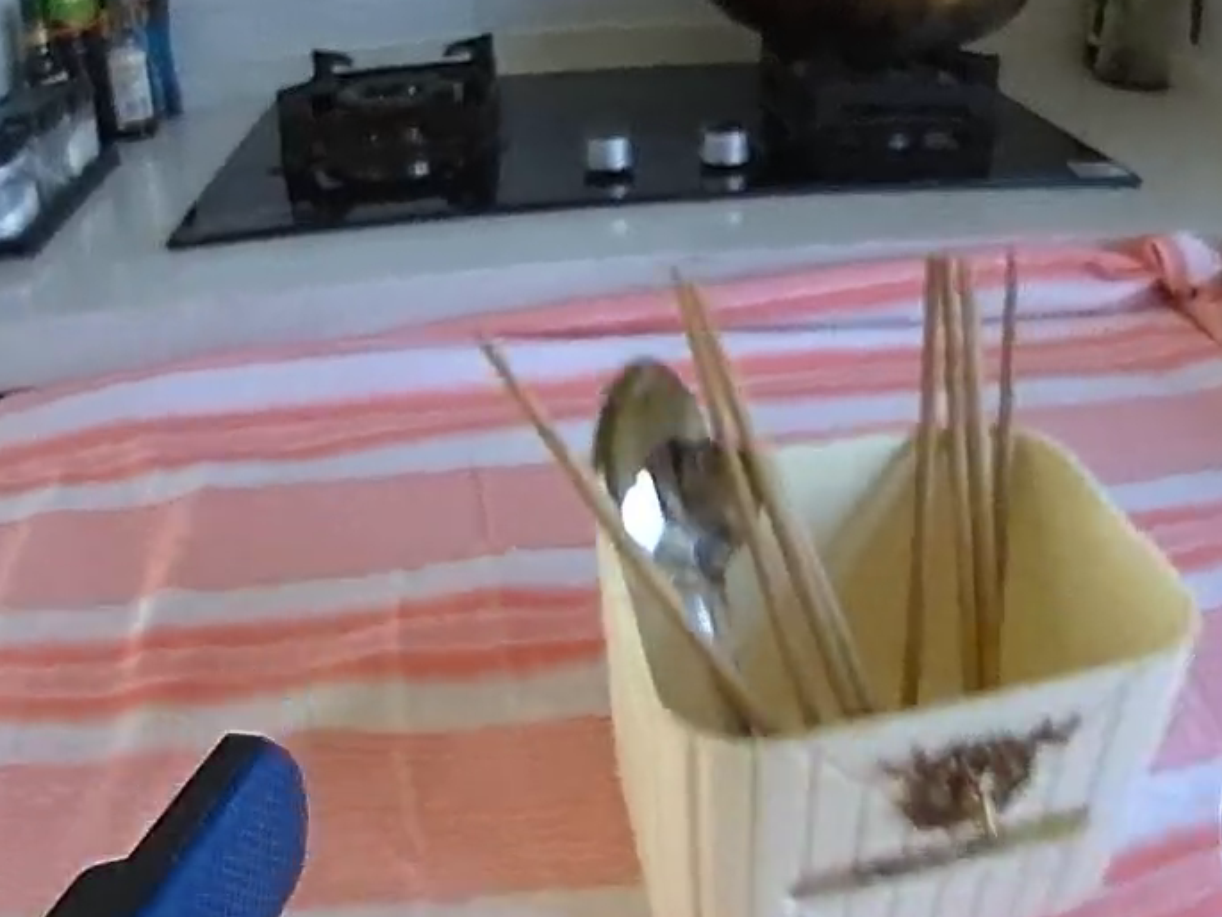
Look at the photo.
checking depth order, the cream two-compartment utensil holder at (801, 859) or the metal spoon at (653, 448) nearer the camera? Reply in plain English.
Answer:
The nearer to the camera, of the cream two-compartment utensil holder at (801, 859) and the metal spoon at (653, 448), is the cream two-compartment utensil holder.
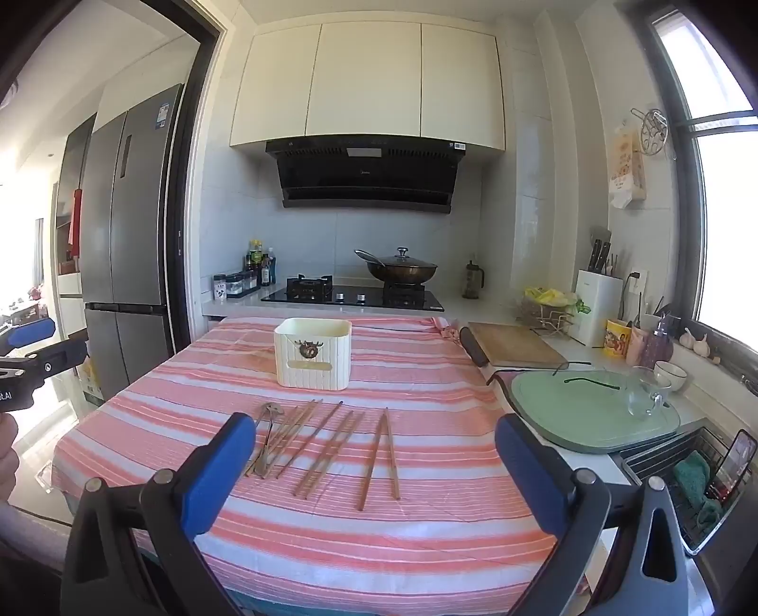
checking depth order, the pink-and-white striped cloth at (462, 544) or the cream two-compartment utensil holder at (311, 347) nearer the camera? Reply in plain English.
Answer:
The nearer to the camera, of the pink-and-white striped cloth at (462, 544) and the cream two-compartment utensil holder at (311, 347), is the pink-and-white striped cloth.
